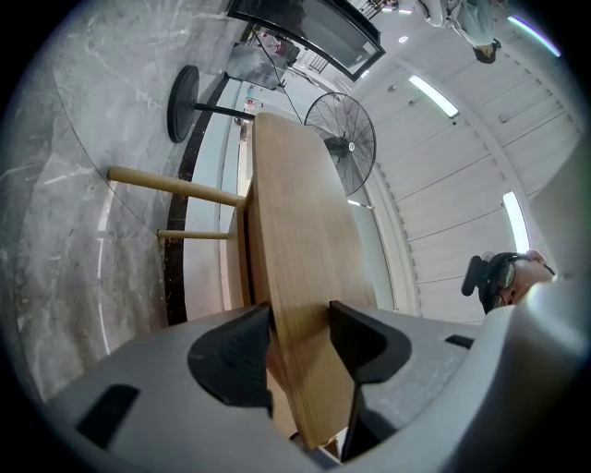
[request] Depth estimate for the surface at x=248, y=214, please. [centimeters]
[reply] 32 cm
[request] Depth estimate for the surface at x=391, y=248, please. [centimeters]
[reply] 198 cm
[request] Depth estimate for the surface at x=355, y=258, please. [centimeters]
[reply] 13 cm
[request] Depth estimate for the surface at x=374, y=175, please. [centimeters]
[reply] 231 cm
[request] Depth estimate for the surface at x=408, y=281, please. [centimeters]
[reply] 179 cm
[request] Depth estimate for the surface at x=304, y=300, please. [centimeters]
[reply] 10 cm
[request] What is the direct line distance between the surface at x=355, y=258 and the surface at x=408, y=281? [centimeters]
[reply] 248 cm
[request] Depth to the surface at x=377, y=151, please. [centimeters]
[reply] 241 cm
